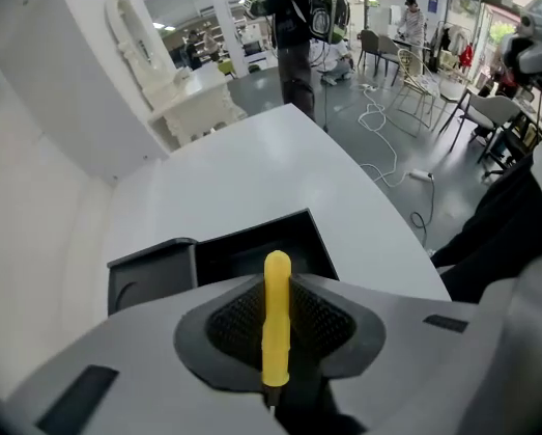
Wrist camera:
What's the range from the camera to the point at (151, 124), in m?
About 0.633 m.

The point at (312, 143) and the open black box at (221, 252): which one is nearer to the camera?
The open black box at (221, 252).

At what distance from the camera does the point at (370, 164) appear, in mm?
About 1092 mm.

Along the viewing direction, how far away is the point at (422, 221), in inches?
About 31.8 in.

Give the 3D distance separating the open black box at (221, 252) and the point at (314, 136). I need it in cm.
About 25.9 cm.

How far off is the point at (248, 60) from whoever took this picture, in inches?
About 99.3 in.

